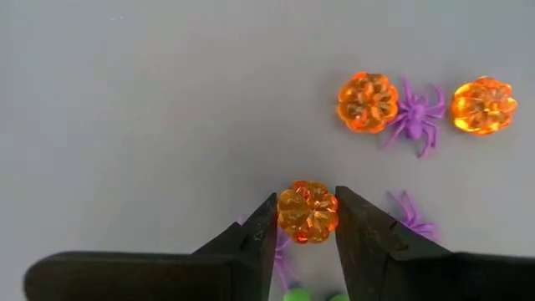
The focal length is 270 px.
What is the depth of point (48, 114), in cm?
9.8
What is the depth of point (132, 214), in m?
0.104
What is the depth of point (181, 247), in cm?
10.7
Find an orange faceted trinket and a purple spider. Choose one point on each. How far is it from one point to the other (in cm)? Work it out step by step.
Orange faceted trinket: pixel (483, 104), depth: about 10.8 cm
Purple spider: pixel (416, 111), depth: about 10.8 cm
Gap across the image: about 2.7 cm
Depth gap = 10.8 - 10.8 = 0.0 cm
Total distance = sqrt(gap across the image^2 + depth gap^2) = sqrt(2.7^2 + 0.0^2) = 2.7 cm
